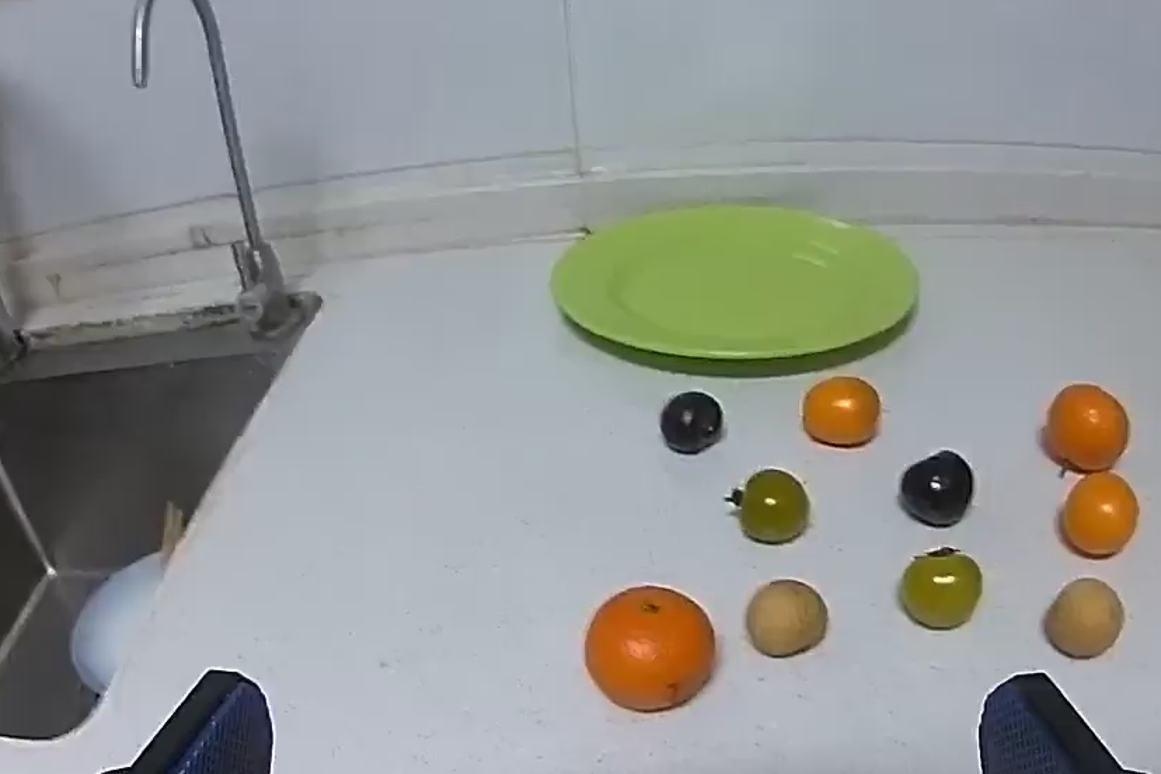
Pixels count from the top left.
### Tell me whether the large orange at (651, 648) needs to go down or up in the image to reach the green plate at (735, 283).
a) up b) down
a) up

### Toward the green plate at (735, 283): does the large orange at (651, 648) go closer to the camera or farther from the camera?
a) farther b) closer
a) farther

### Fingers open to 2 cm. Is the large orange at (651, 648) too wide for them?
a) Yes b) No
a) Yes

